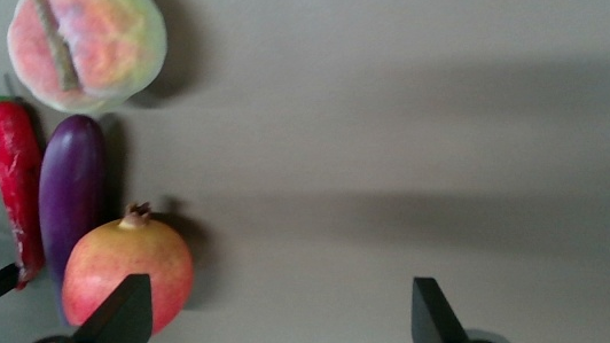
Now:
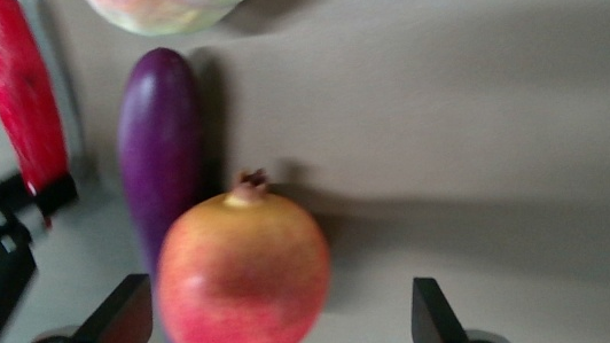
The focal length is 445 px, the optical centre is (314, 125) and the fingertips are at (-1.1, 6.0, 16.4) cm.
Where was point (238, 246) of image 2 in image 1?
[123, 255]
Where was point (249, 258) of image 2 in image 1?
[130, 264]
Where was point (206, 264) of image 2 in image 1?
[99, 267]
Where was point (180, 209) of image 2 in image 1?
[86, 229]
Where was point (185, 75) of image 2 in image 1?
[95, 134]
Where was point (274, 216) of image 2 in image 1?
[152, 235]
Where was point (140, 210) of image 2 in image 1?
[54, 229]
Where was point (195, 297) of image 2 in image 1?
[89, 290]
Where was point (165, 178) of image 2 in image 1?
[75, 206]
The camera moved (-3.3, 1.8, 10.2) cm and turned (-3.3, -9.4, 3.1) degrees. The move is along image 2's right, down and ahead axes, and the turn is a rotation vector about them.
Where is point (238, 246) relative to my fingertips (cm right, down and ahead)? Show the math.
Same point in image 1: (123, 255)
Lens distortion: small
With the camera's turn undone = (123, 255) rotated by (3.3, 9.4, -3.1) degrees = (213, 229)
Shift in x = 213 - 238 = -25 px
Pixels from centre = 213 - 314 = -101 px
Depth = (focal length · move right - pixels from centre · move ahead) / shift = (445 · (-3.3) - (-101) · 10.2) / (-25) = (-1468.5 - (-1030.2)) / (-25) = -438.3 / (-25) = 17.5 cm
Right of the camera = (x - centre x) · depth / focal length = (238 - 314) · 17.5 / 445 = -3.0 cm
Down from the camera = (y - centre y) · depth / focal length = (246 - 125) · 17.5 / 445 = 4.8 cm
Offset = (right, down, depth) - fingertips = (-3.0, 4.8, 17.5) - (-1.1, 6.0, 16.4) = (-1.9, -1.2, 1.1) cm
Between the fingers? maybe
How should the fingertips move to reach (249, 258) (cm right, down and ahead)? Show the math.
Same point in image 1: (130, 264)
Lens distortion: small
With the camera's turn undone = (130, 264) rotated by (3.3, 9.4, -3.1) degrees = (219, 237)
Shift in x = 219 - 249 = -30 px
Pixels from centre = 219 - 314 = -95 px
Depth = (focal length · move right - pixels from centre · move ahead) / shift = (445 · (-3.3) - (-95) · 10.2) / (-30) = (-1468.5 - (-969)) / (-30) = -499.5 / (-30) = 16.6 cm
Right of the camera = (x - centre x) · depth / focal length = (249 - 314) · 16.6 / 445 = -2.4 cm
Down from the camera = (y - centre y) · depth / focal length = (258 - 125) · 16.6 / 445 = 5.0 cm
Offset = (right, down, depth) - fingertips = (-2.4, 5.0, 16.6) - (-1.1, 6.0, 16.4) = (-1.3, -1.0, 0.2) cm
Between the fingers? yes
